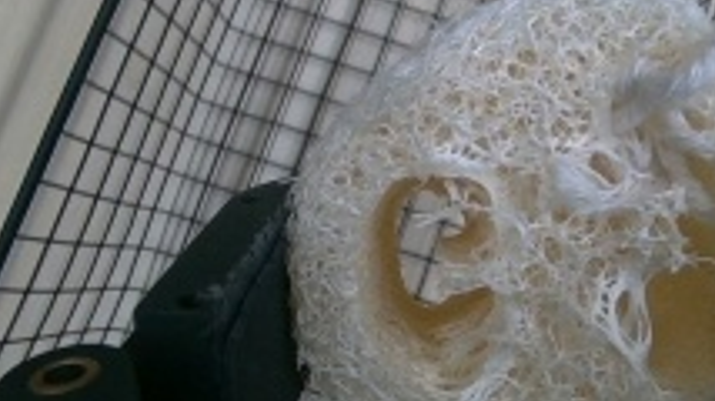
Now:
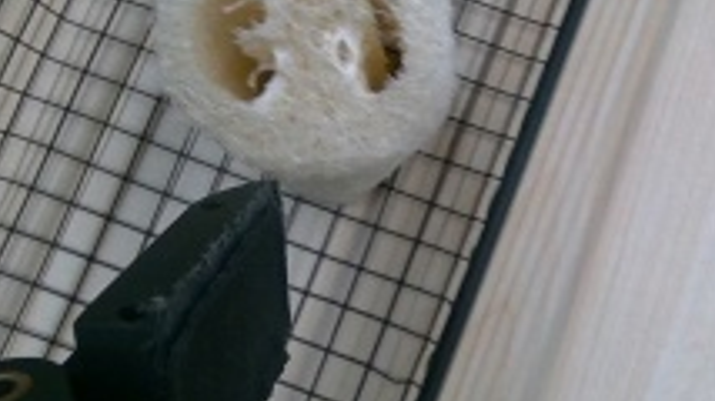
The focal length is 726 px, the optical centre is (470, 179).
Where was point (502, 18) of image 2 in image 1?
hidden
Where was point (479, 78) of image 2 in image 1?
hidden
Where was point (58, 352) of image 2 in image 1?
out of view
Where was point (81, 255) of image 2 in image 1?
hidden
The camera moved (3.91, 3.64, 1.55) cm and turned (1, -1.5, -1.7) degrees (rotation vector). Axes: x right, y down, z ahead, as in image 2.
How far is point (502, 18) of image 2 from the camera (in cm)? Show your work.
Match in image 1: hidden, so can't triangulate
Depth ≈ 23.0 cm
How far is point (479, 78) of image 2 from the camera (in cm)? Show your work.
Match in image 1: hidden, so can't triangulate
Depth ≈ 22.7 cm
